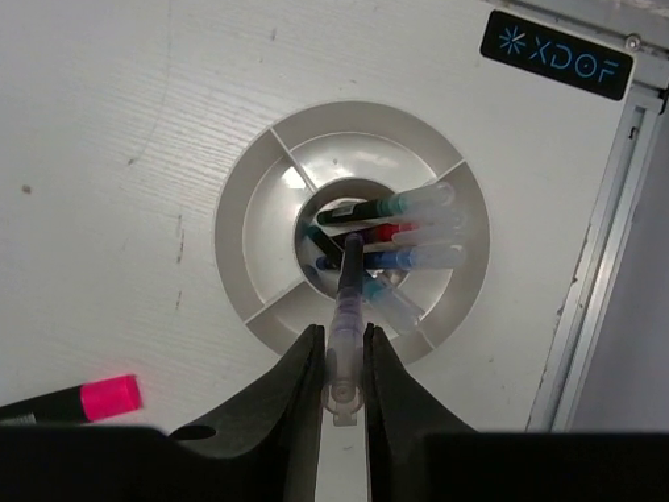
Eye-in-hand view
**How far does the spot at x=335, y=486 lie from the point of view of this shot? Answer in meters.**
About 0.370 m.

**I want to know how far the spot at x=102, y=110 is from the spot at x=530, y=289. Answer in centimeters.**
About 32.6 cm.

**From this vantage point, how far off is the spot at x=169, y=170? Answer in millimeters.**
About 368 mm.

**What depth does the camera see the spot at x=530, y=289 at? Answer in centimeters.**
About 36.7 cm.

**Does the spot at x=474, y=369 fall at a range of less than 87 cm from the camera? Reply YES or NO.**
YES.

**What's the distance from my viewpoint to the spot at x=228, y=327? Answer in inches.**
About 14.5 in.

